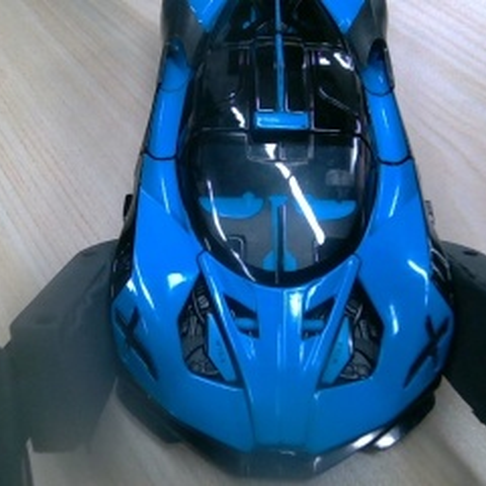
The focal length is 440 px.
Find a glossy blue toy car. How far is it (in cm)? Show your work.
Pixel: (280, 310)
Edges: (122, 236), (434, 236)
Span in pixels = 434 − 122 = 312 px
True span ≈ 5.6 cm
Distance from the camera = focal length × true span ÷ span in pixels = 440 × 5.6 ÷ 312 = 7.9 cm
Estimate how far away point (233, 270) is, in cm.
7.6
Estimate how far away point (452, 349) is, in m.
0.08
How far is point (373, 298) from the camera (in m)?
0.08
